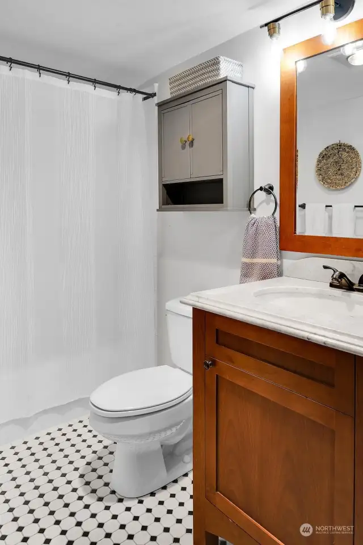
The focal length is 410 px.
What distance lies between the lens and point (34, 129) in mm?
2145

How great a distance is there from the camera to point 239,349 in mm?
1303

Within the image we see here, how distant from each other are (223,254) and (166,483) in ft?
3.79

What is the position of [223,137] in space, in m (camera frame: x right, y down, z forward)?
(0.19, -0.61, 1.85)

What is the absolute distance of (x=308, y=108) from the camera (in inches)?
66.6

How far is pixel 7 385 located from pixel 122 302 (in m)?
0.78

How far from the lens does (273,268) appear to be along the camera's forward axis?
1.83 meters

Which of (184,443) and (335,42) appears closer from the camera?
(335,42)

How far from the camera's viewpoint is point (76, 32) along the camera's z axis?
196 centimetres

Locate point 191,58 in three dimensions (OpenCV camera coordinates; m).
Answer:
(0.06, -1.19, 2.28)

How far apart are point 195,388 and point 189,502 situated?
66 centimetres

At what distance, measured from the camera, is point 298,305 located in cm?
140

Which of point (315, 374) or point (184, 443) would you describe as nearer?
point (315, 374)

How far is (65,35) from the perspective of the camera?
78.5 inches

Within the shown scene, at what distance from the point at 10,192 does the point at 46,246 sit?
0.34 m

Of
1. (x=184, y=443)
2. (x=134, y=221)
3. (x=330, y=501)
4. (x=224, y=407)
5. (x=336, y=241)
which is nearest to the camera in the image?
(x=330, y=501)

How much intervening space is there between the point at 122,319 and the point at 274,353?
149 centimetres

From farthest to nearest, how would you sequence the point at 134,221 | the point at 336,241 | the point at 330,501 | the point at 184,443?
the point at 134,221 > the point at 184,443 > the point at 336,241 > the point at 330,501

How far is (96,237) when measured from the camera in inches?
94.2

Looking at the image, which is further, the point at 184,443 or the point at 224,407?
the point at 184,443

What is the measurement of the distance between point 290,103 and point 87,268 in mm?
1379

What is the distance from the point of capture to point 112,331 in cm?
252

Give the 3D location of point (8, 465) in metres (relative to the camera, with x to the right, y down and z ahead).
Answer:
(-0.88, 0.98, 2.07)
